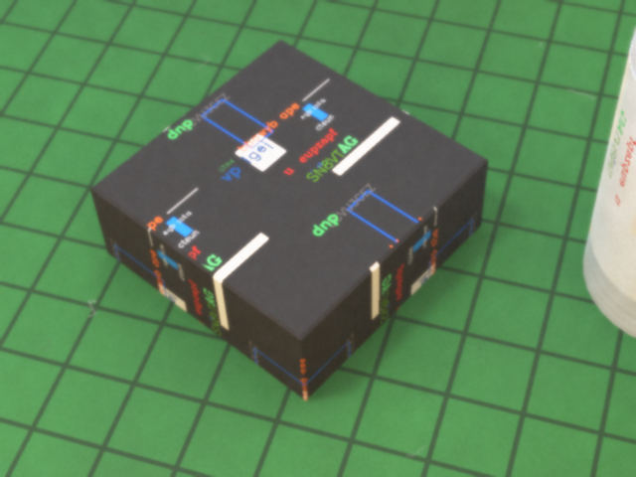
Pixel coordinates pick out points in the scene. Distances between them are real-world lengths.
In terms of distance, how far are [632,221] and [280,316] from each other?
89 mm

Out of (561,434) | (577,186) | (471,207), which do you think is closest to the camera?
(561,434)

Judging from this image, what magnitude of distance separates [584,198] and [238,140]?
4.09 inches

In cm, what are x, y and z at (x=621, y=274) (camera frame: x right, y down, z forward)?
(7.8, 0.9, 31.3)

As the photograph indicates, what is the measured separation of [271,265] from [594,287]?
3.55 inches

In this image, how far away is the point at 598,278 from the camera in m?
0.326

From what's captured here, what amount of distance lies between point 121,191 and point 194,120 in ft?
0.102

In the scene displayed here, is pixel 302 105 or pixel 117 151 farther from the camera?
pixel 117 151

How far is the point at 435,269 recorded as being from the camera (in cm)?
34.0

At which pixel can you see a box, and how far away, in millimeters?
(292, 213), 318 millimeters

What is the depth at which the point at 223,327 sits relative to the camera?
32.3cm

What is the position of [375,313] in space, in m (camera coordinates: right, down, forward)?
(0.015, 0.020, 0.322)

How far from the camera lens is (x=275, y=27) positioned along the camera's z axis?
0.407 m

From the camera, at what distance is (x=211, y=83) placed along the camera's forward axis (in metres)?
0.391

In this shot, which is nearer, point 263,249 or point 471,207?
point 263,249

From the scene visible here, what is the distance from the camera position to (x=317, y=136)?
33.5cm

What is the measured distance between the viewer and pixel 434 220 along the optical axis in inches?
12.62

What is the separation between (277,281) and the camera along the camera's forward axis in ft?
0.998
